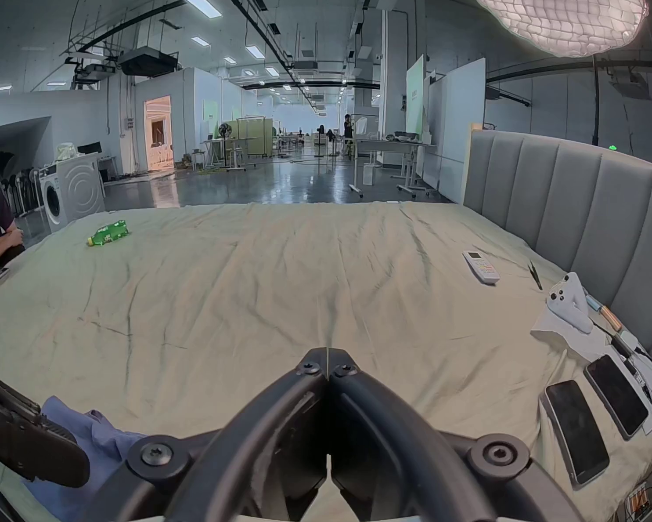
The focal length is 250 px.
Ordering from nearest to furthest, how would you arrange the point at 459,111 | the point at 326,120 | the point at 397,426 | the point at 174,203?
the point at 397,426
the point at 459,111
the point at 174,203
the point at 326,120

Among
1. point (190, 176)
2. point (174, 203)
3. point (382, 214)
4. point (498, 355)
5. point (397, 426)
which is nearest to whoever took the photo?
point (397, 426)

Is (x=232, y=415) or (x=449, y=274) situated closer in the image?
(x=232, y=415)

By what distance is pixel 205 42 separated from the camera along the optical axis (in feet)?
15.024

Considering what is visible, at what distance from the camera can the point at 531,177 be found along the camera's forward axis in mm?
565

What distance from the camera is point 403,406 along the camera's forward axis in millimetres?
66

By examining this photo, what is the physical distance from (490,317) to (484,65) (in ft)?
8.941

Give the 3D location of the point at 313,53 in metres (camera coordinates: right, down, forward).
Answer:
(-0.399, -6.192, 5.763)

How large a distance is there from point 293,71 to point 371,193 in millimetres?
5647

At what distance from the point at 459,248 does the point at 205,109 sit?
755.2 centimetres

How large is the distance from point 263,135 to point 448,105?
195.37 inches

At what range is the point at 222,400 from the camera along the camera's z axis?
255mm

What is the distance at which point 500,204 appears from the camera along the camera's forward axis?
0.738 metres

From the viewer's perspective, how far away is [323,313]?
1.331ft

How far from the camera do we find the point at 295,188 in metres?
3.640

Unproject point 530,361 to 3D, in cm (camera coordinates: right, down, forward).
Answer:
(31.0, 16.0, 27.8)

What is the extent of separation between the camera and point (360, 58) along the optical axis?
548.4 centimetres

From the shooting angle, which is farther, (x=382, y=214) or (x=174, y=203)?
(x=174, y=203)

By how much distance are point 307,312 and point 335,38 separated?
831.0 centimetres

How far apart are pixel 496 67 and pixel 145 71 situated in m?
10.532

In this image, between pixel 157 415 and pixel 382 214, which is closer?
pixel 157 415

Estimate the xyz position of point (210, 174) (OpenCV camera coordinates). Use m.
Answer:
(-2.577, -1.898, 4.956)

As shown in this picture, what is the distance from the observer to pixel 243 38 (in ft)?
15.802
